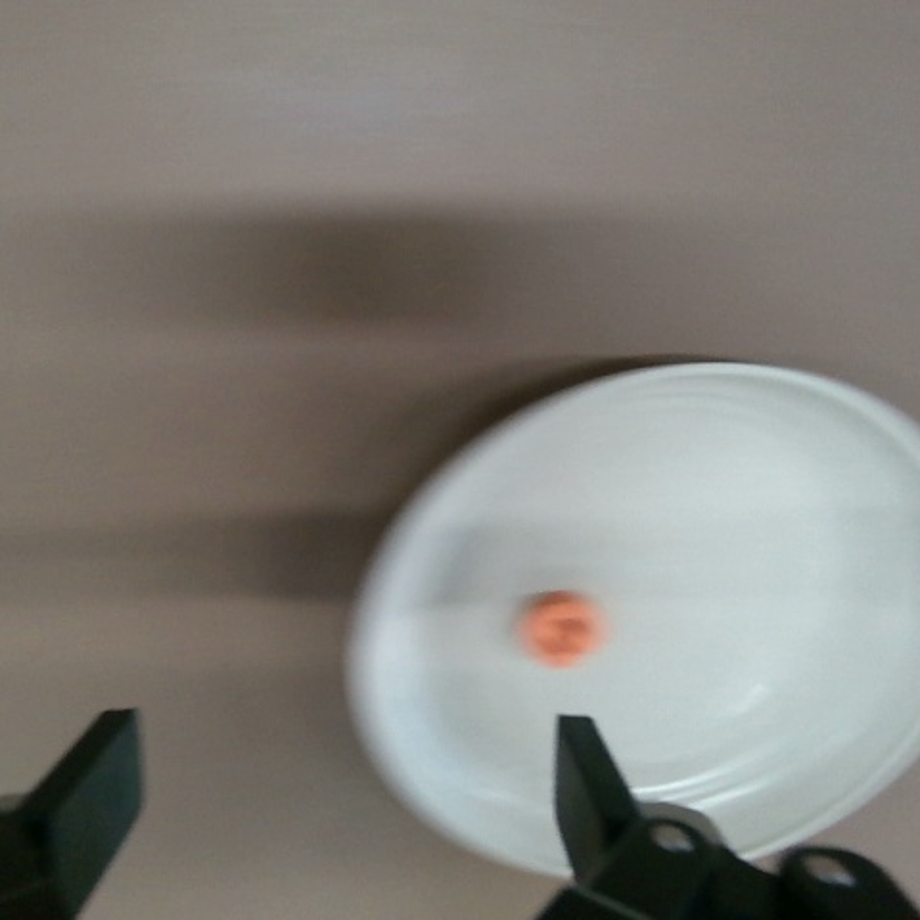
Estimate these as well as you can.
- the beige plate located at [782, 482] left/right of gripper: right
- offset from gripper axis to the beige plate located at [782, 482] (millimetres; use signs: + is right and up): (132, 45)
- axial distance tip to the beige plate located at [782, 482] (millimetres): 76
